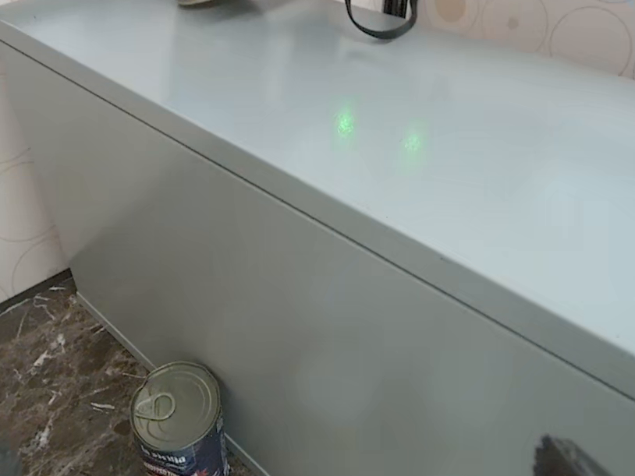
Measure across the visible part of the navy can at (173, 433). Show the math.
Real span ≈ 6.7 cm
Edges: (138, 444), (221, 419)
Apparent span = √((221 - 138)² + (444 - 419)²) = 87 px
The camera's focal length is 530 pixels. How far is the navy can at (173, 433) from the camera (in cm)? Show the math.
Depth = focal length · real span / apparent span = 530 · 6.7 / 87 = 40.8 cm
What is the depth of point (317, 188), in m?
0.251
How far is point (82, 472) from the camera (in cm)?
49.8
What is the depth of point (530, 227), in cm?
22.5
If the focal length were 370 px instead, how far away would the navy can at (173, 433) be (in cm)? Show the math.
Depth = focal length · real span / apparent span = 370 · 6.7 / 87 = 28.5 cm
